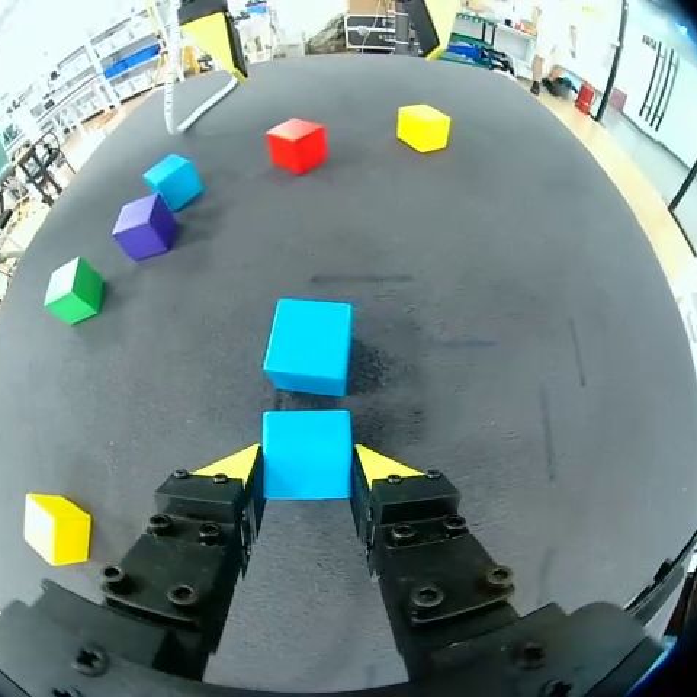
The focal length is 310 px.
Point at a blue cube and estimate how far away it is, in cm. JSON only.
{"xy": [307, 449], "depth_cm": 9.4}
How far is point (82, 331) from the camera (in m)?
0.162
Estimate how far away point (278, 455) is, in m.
0.093
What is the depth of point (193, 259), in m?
0.173
